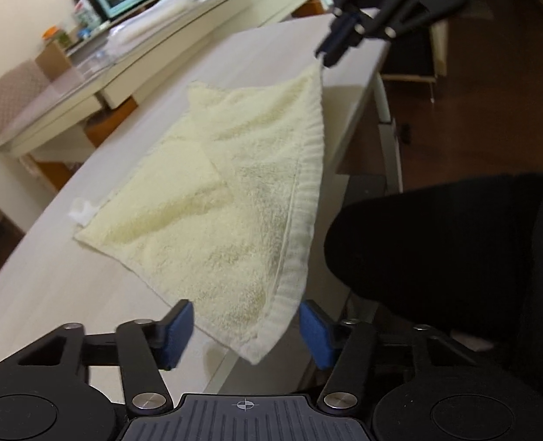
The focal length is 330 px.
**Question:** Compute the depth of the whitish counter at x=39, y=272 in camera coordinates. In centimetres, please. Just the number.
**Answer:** 28.2

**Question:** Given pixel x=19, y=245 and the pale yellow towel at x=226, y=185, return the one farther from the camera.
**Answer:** pixel x=19, y=245

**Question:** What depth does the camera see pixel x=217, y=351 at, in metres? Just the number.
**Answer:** 0.165

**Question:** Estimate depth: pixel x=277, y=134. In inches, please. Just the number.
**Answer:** 10.6

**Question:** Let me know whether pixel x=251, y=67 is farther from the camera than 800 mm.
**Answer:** No.

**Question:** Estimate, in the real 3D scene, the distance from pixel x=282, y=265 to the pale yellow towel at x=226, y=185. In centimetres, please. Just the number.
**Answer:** 9.7

